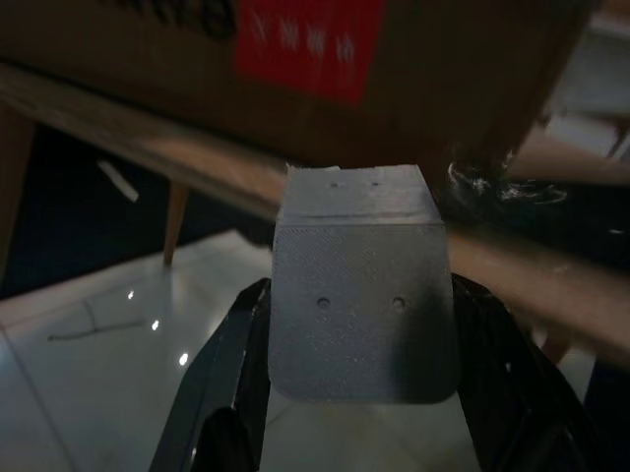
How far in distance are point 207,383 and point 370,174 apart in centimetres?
8.3

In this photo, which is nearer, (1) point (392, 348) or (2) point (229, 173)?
(1) point (392, 348)

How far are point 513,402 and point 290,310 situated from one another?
1.91 inches

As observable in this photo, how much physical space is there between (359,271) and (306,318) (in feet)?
0.054

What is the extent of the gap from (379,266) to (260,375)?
0.036 m

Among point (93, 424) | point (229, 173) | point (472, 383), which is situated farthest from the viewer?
point (93, 424)

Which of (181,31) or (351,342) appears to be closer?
(351,342)

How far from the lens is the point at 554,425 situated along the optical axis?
6.3 centimetres

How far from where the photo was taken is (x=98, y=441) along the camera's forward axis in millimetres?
803

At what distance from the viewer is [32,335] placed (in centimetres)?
93.5

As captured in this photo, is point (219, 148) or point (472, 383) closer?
point (472, 383)

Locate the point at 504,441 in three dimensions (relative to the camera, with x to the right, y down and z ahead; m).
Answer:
(0.033, 0.036, 0.070)

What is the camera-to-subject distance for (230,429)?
69mm

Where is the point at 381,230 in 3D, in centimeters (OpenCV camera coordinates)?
(1.5, -0.1, 9.6)

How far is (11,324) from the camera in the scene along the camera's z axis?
95.0 centimetres

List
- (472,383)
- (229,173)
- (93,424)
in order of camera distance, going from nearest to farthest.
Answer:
1. (472,383)
2. (229,173)
3. (93,424)

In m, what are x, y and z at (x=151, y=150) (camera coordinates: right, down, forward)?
(-0.132, -0.067, 0.313)

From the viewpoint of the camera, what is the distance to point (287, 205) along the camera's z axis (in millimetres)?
111

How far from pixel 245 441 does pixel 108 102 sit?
0.372 meters

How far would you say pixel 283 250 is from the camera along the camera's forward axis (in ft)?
0.320

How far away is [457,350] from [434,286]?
15 millimetres

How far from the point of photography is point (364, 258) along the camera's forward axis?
0.095m

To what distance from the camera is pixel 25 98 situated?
13.41 inches
